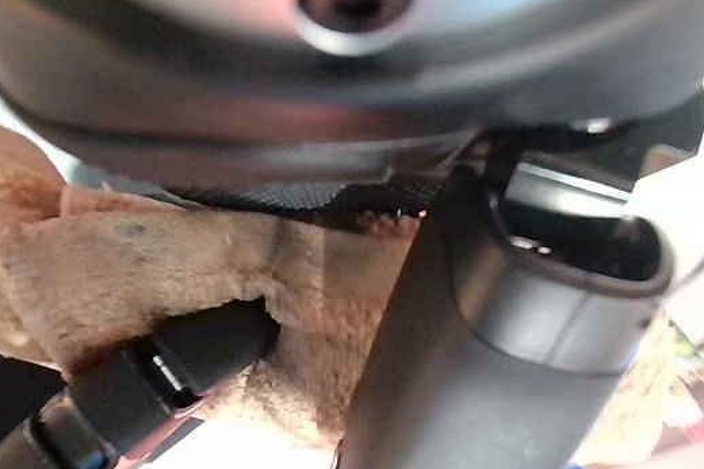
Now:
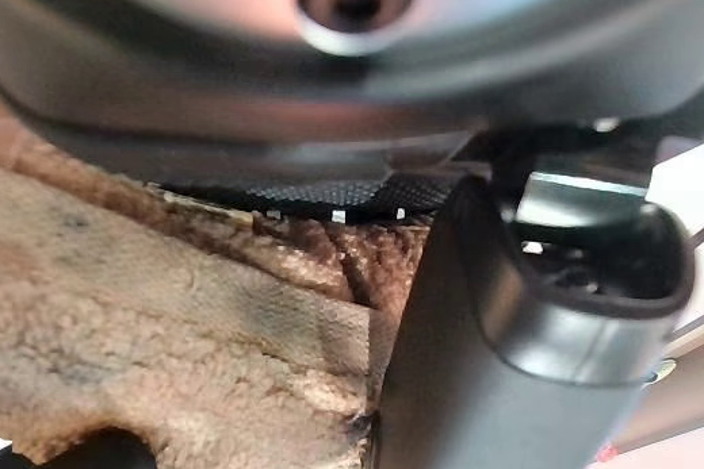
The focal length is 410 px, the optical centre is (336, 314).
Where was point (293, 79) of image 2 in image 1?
on the gripper
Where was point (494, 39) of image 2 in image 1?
on the gripper
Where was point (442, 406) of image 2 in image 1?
on the gripper
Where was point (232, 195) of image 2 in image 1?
on the gripper
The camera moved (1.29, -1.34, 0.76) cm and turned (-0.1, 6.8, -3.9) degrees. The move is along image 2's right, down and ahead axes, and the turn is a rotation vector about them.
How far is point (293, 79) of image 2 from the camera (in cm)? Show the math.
Match in image 1: it moves with the camera, so can't triangulate
Depth ≈ 5.1 cm
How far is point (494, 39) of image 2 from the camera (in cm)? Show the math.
Match in image 1: it moves with the camera, so can't triangulate
Depth ≈ 4.6 cm
